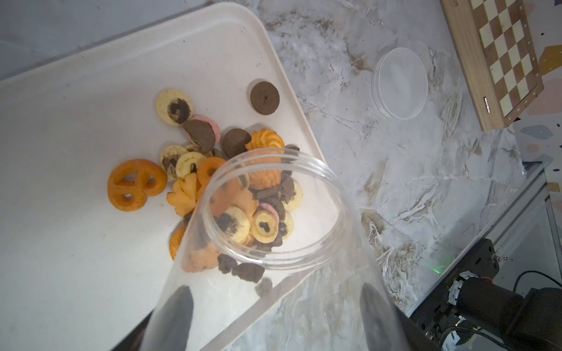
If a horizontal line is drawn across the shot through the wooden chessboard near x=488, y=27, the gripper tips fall below it.
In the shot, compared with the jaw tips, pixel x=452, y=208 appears higher.
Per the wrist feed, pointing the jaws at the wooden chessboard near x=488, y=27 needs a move up.
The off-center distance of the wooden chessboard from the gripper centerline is 0.291m right.
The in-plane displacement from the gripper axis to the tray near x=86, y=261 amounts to 0.158m left and 0.039m down.
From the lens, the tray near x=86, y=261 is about 0.163m away.
